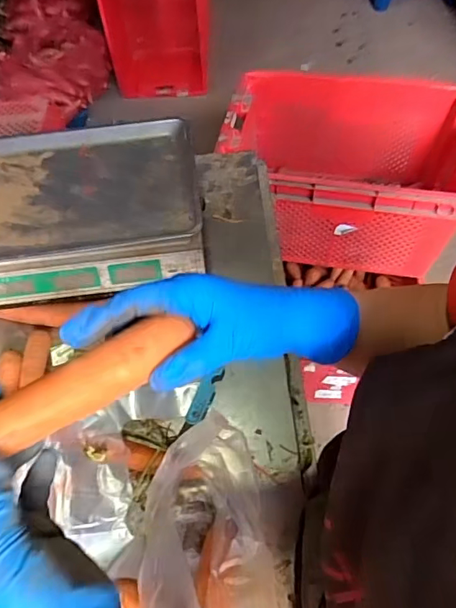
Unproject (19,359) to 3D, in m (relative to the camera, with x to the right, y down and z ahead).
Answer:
(-0.267, 0.072, 0.620)

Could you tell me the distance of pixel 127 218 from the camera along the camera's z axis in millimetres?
633

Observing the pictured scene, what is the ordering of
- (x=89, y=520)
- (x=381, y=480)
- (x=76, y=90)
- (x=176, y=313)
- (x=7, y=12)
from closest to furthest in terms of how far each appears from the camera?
(x=381, y=480) < (x=176, y=313) < (x=89, y=520) < (x=76, y=90) < (x=7, y=12)

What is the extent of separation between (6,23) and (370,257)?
198.2cm

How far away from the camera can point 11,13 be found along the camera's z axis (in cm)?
215.7

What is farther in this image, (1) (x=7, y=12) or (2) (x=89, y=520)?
(1) (x=7, y=12)

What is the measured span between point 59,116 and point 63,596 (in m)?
1.96

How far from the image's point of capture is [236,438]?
461 mm

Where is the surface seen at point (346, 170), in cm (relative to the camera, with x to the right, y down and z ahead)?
(35.1, -39.7, 144.8)

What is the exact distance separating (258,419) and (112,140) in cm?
45.3

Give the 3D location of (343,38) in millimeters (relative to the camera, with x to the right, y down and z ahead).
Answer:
(607, -1393, 2558)

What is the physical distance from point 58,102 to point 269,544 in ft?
6.04

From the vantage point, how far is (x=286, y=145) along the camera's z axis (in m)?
1.40

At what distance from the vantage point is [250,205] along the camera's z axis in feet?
2.61

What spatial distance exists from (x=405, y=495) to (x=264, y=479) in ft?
1.09

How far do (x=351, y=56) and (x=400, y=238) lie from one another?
1.75 metres

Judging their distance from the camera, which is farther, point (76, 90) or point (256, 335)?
point (76, 90)

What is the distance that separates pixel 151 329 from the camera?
30.8cm

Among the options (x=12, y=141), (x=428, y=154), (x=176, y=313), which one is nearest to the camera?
(x=176, y=313)

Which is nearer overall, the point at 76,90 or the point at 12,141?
the point at 12,141

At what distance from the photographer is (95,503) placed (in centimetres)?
51.9

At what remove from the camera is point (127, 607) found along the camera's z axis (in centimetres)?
44.9

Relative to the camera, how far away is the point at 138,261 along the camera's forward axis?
63.4 cm
